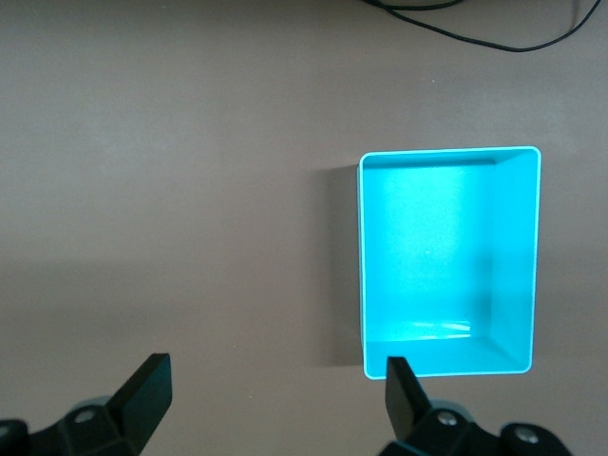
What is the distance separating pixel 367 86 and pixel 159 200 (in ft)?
1.231

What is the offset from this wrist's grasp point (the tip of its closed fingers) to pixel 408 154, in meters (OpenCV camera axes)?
(0.147, -0.159, 0.323)

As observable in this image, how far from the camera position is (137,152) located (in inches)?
22.90

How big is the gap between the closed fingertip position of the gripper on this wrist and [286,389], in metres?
0.521

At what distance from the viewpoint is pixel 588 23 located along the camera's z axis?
0.550 meters

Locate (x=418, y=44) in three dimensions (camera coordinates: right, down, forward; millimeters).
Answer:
(171, -282, 556)

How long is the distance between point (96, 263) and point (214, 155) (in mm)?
269

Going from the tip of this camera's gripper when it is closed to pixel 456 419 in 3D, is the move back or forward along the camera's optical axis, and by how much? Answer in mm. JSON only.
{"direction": "back", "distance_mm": 61}

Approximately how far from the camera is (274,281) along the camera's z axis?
0.609 metres

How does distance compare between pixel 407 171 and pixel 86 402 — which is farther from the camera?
pixel 86 402

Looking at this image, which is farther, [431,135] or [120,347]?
[120,347]

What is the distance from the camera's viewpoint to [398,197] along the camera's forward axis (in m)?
0.585

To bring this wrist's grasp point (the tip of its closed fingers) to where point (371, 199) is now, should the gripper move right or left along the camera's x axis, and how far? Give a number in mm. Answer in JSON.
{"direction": "right", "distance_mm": 115}

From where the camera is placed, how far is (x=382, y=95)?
56.7 centimetres

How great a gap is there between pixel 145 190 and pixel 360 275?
0.373m

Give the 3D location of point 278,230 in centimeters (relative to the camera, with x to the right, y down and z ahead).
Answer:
(-4.5, 0.1, 59.7)

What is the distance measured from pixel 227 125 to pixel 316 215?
7.82 inches

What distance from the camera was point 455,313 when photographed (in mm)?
612

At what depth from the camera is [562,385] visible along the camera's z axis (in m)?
0.630

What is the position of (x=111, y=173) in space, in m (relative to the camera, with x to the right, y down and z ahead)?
(-0.313, -0.090, 0.587)

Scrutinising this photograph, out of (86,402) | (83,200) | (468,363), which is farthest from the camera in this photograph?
(86,402)

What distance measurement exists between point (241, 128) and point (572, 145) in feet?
1.713

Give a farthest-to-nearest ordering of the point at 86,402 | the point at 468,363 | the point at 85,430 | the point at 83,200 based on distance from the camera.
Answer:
1. the point at 86,402
2. the point at 83,200
3. the point at 468,363
4. the point at 85,430

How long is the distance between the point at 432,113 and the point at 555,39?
8.34 inches

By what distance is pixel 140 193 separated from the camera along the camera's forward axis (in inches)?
23.26

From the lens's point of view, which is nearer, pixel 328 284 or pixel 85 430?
pixel 85 430

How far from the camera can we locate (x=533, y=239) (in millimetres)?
505
